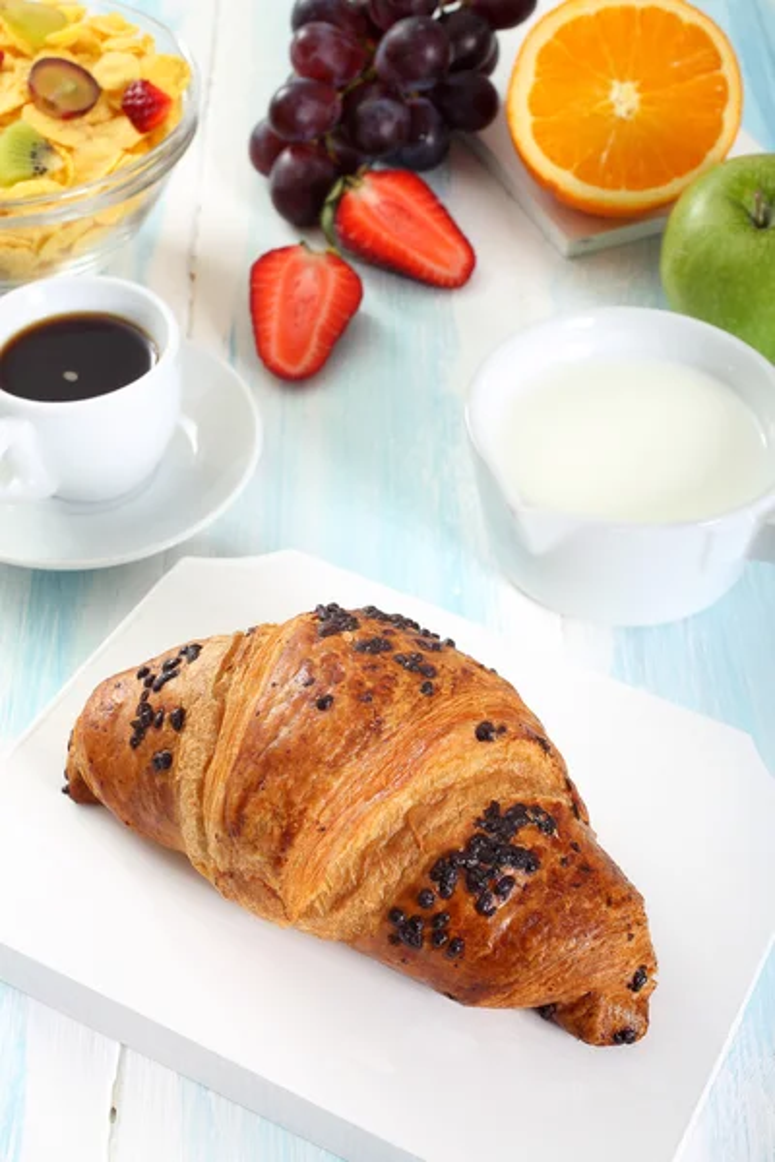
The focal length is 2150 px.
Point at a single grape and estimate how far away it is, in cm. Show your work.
Position in the image: (301, 184)
Endpoints: (293, 225), (309, 146)
Size in pixels = sqrt((309 - 293)**2 + (225 - 146)**2) = 81 px
True size ~ 2.6 cm
Depth = focal length * true size / size in pixels = 2150 * 2.6 / 81 = 69.0 cm
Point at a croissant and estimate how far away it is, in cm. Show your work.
Position in the image: (378, 808)
Endpoints: (123, 674), (651, 959)
Size in pixels = sqrt((651 - 123)**2 + (959 - 674)**2) = 600 px
True size ~ 13.4 cm
Depth = focal length * true size / size in pixels = 2150 * 13.4 / 600 = 48.0 cm
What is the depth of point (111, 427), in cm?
57.1
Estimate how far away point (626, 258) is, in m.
0.703
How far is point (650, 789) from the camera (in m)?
0.521
